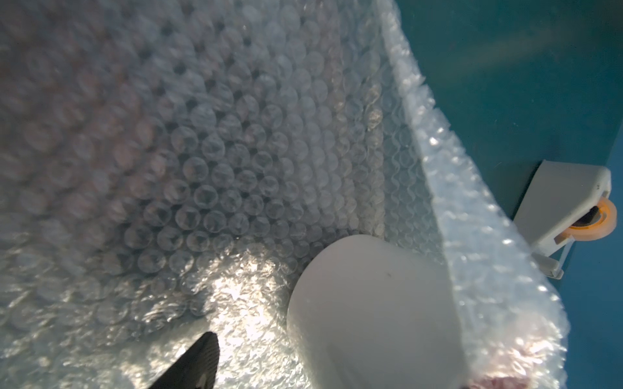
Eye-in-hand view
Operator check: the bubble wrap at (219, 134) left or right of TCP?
The bubble wrap at (219, 134) lies to the gripper's left.
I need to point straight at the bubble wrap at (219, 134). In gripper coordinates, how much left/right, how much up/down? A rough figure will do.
The sideways and vertical offset from the gripper's axis to the bubble wrap at (219, 134) is 1 in to the left and 3 in up.
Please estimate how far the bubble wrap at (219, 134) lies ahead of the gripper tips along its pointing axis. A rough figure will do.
Projected onto the approach axis, the distance from the fingertips to the bubble wrap at (219, 134) comes to 1 in.
